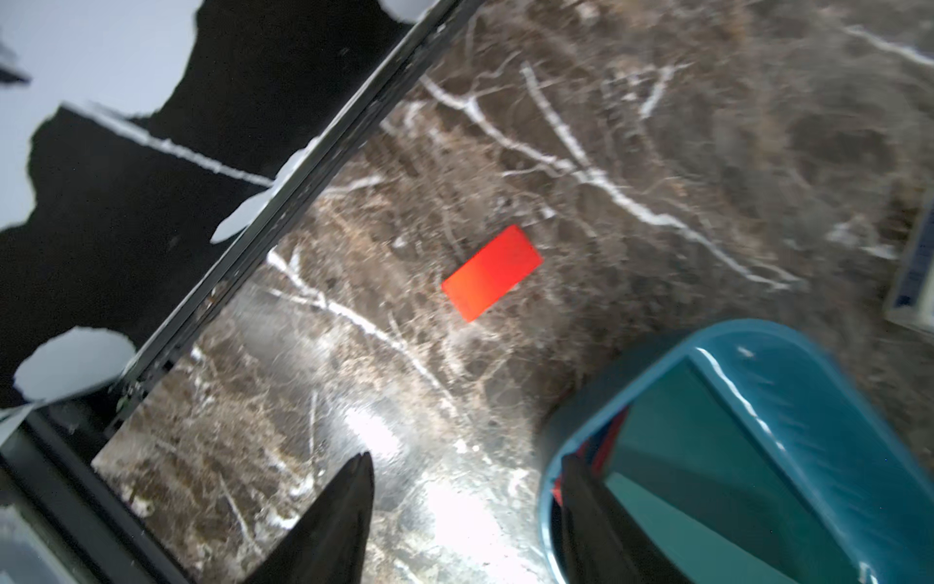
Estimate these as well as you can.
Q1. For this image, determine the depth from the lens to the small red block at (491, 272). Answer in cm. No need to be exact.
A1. 20cm.

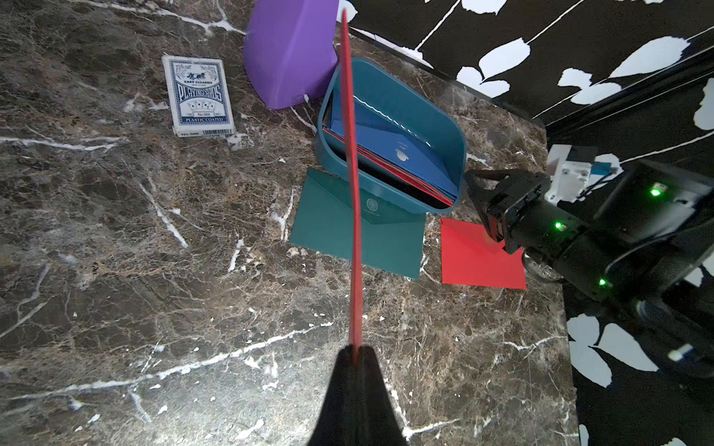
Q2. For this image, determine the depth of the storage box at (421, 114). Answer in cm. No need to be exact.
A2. 41cm.

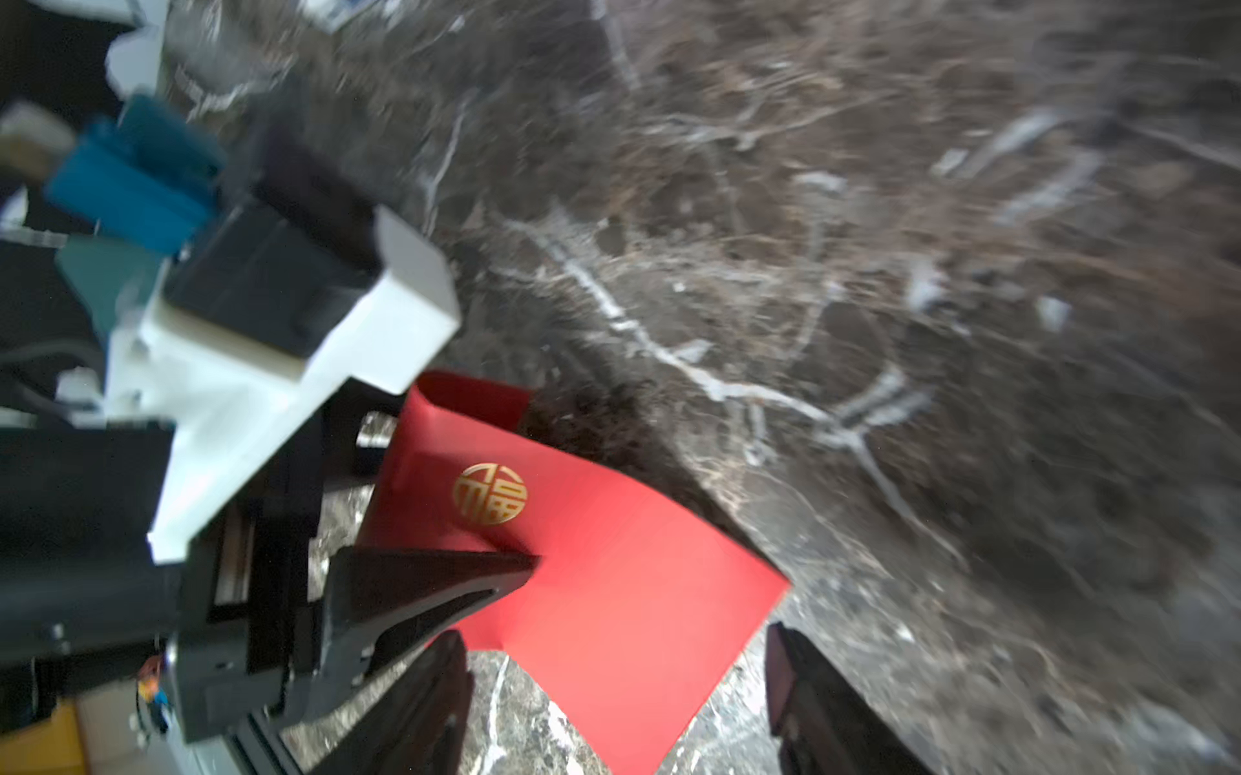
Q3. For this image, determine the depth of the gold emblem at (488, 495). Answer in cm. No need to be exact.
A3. 16cm.

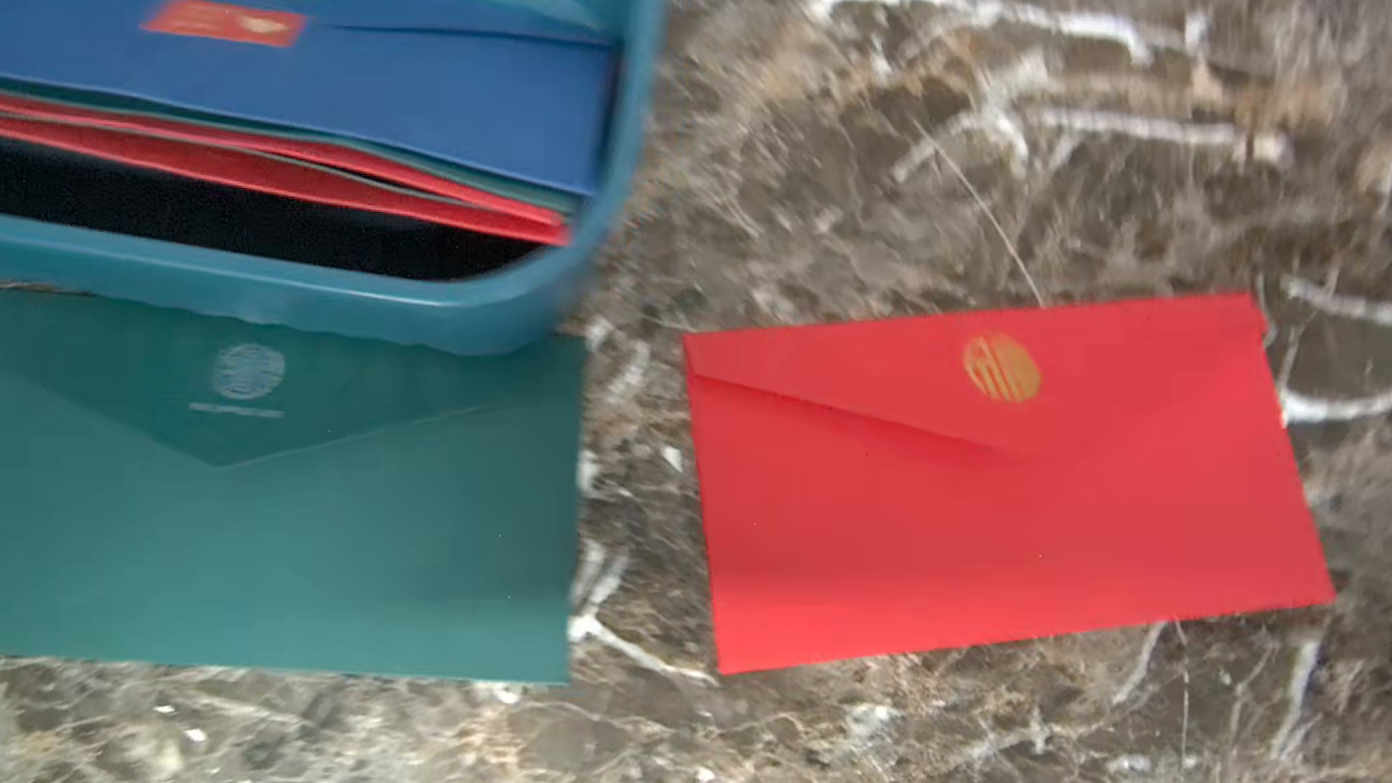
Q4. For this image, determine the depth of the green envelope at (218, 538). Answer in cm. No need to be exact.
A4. 22cm.

